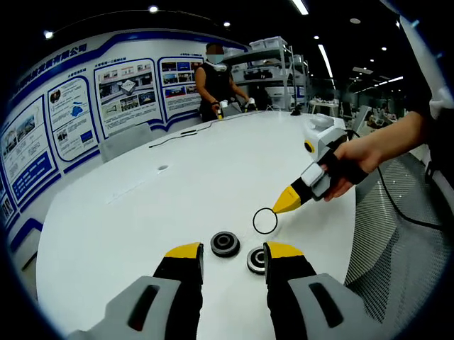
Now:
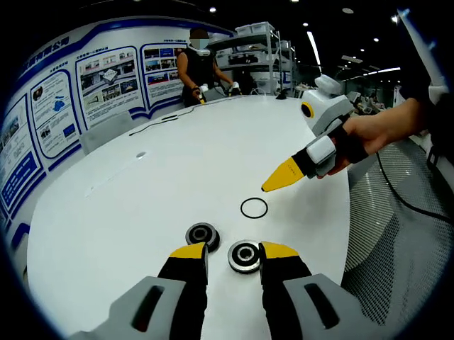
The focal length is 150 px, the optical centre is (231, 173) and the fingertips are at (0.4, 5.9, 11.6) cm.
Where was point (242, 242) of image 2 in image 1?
[259, 248]
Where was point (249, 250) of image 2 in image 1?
[264, 254]
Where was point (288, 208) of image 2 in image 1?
[297, 221]
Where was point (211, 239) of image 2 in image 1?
[233, 245]
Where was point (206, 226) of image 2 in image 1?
[228, 234]
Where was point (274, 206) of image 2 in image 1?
[283, 219]
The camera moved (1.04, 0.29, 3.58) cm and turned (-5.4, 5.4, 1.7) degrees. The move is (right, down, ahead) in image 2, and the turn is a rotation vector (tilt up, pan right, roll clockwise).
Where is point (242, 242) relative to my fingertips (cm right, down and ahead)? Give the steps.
In image 1: (259, 248)
Lens distortion: too large to triangulate
Depth ≈ 16.8 cm
Right of the camera ≈ 1.3 cm
Down from the camera ≈ 8.3 cm
From the fingertips = (right, down, depth) - fingertips = (1.3, 8.3, 16.8) - (0.4, 5.9, 11.6) = (0.9, 2.4, 5.2) cm
Between the fingers? no
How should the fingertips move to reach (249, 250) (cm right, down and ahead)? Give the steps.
In image 1: (264, 254)
Lens distortion: too large to triangulate
Depth ≈ 15.8 cm
Right of the camera ≈ 2.1 cm
Down from the camera ≈ 8.9 cm
From the fingertips = (right, down, depth) - fingertips = (2.1, 8.9, 15.8) - (0.4, 5.9, 11.6) = (1.7, 3.0, 4.2) cm
Between the fingers? no
